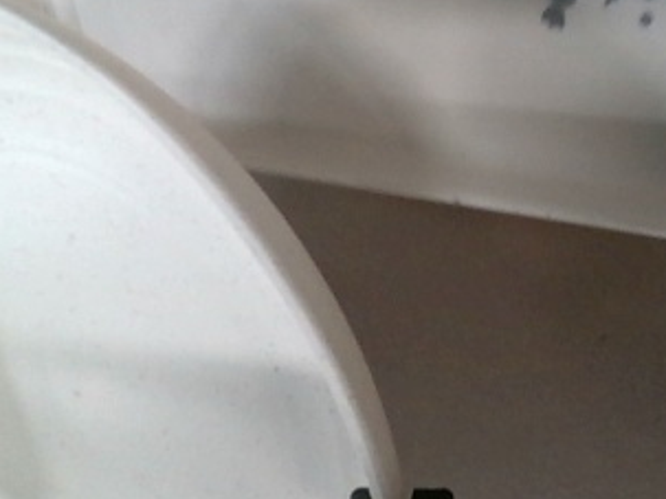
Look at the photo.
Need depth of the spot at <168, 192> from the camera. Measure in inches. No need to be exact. 7 in
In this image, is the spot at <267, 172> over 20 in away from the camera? No
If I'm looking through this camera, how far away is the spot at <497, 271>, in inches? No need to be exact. 8 in
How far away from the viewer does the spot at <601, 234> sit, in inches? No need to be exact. 7 in
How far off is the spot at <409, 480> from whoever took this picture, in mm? 259 mm
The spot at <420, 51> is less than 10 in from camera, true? Yes
